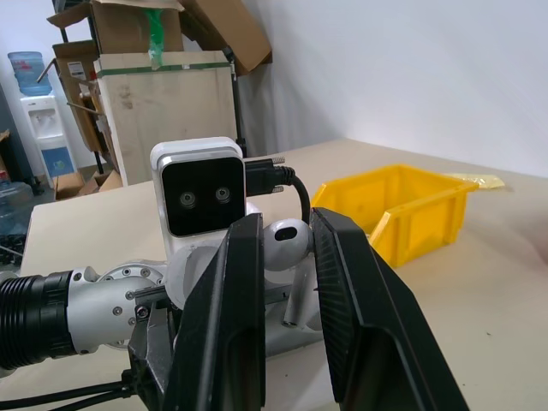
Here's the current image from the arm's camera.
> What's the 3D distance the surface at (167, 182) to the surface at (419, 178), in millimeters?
They're about 396 millimeters apart.
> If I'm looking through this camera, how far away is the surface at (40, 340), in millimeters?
The surface at (40, 340) sits about 188 millimeters away.
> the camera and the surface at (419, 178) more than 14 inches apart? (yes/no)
yes
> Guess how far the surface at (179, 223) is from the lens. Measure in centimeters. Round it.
Close to 17 centimeters.
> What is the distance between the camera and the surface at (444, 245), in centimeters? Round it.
The camera is 40 centimeters from the surface at (444, 245).
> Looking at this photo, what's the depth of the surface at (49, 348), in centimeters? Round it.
19 centimeters.
